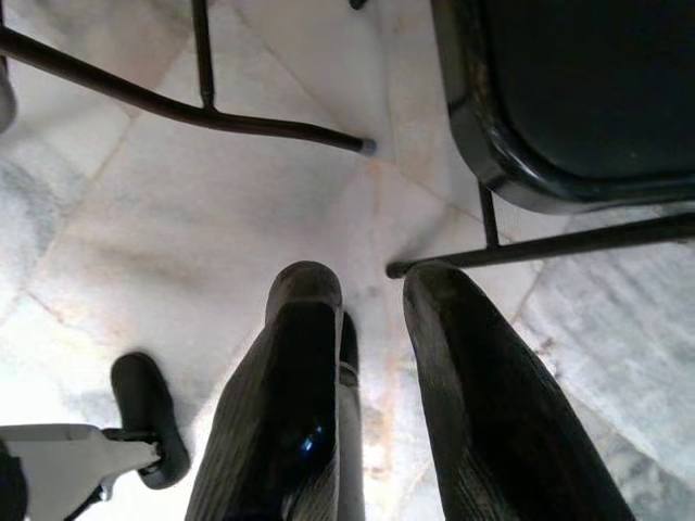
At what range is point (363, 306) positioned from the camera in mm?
636

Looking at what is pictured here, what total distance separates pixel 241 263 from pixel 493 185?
0.454 meters

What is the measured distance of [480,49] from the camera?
0.772 feet

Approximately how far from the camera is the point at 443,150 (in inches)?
25.14

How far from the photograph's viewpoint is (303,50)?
64.5 cm

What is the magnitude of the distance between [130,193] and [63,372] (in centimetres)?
27.9

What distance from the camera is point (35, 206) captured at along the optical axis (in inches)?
25.39

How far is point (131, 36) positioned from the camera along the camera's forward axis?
0.645m

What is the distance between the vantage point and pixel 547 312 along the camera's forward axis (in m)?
0.642

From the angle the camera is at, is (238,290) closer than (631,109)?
No

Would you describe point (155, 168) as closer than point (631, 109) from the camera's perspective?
No

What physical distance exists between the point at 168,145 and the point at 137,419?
0.387 metres

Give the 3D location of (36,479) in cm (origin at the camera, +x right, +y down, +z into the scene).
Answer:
(-25.5, 18.2, 35.7)

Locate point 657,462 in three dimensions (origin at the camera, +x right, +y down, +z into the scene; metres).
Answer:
(0.450, 0.301, 0.638)

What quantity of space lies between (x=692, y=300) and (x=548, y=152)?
590mm

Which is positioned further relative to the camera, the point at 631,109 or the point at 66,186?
the point at 66,186

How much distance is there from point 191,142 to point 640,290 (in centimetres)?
69.7

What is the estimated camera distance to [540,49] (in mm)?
234

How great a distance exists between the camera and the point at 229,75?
0.644 meters

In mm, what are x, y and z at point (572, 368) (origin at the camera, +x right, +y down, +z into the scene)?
(329, 165, 641)

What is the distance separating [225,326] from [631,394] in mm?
602
